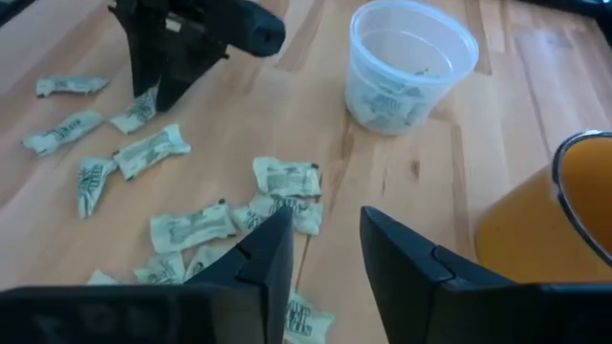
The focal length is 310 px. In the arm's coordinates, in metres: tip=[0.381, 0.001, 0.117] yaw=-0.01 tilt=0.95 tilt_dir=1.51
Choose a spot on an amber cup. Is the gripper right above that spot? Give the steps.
Amber cup: pixel (545, 228)
Spot straight below the gripper: (306, 298)
Offset right in the image: about 0.136 m
Offset up in the image: about 0.028 m
Image right, in the arm's axes = (cos(yaw), sin(yaw)) = (cos(-0.01), sin(-0.01)) = (1.000, -0.010)
Image up, in the arm's axes = (-sin(yaw), cos(yaw)) = (0.010, 1.000)
Move = offset right * image right + offset up * image up = 0.136 * (1.000, -0.010) + 0.028 * (0.010, 1.000) = (0.136, 0.027) m
Goal = tip + move = (0.381, 0.001) + (0.136, 0.027) = (0.517, 0.028) m
Length of the move = sqrt(0.136^2 + 0.027^2) = 0.139 m
Lined up (within 0.02 m)? 0.139 >= 0.02, so no
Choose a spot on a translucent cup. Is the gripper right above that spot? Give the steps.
Translucent cup: pixel (413, 47)
Spot straight below the gripper: (306, 298)
Offset right in the image: about 0.099 m
Offset up in the image: about 0.221 m
Image right, in the arm's axes = (cos(yaw), sin(yaw)) = (cos(-0.01), sin(-0.01)) = (1.000, -0.010)
Image up, in the arm's axes = (-sin(yaw), cos(yaw)) = (0.010, 1.000)
Move = offset right * image right + offset up * image up = 0.099 * (1.000, -0.010) + 0.221 * (0.010, 1.000) = (0.101, 0.220) m
Goal = tip + move = (0.381, 0.001) + (0.101, 0.220) = (0.482, 0.221) m
Length of the move = sqrt(0.101^2 + 0.220^2) = 0.242 m
Lined up (within 0.02 m)? 0.242 >= 0.02, so no
